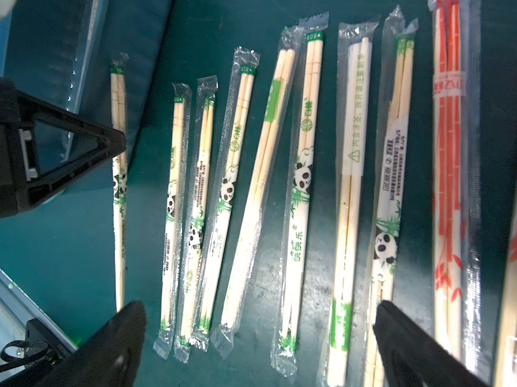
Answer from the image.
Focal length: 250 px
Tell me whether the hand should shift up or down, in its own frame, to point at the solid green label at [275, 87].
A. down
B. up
B.
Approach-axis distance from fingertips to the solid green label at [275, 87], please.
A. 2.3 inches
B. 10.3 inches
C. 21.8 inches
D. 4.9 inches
D.
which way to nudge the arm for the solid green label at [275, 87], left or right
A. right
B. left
A.
